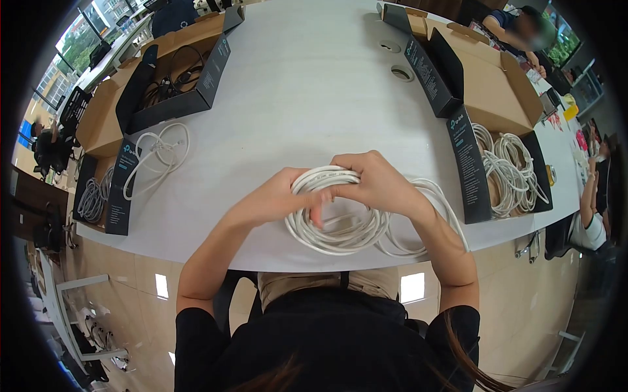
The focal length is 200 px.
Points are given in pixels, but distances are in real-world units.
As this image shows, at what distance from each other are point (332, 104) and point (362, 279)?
16.78 inches

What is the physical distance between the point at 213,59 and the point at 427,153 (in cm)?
52.6

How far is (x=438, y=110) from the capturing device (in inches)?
13.91

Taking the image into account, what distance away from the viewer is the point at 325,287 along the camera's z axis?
436 mm

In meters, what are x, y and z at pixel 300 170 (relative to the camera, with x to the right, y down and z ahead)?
(-0.022, -0.031, 0.247)

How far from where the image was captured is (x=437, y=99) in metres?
0.346

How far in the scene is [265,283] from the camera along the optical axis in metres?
0.491

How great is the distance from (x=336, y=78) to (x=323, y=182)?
0.971 ft

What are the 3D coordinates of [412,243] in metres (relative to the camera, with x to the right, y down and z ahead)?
(0.165, 0.086, 0.317)

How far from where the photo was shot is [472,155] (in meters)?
0.289

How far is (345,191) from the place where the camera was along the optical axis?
0.775ft

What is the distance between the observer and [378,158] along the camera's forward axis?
0.228m

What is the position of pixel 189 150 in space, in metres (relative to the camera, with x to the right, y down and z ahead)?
(-0.269, -0.094, 0.350)

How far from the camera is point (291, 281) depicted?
0.457 m

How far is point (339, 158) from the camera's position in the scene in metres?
0.244

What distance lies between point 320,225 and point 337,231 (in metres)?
0.072
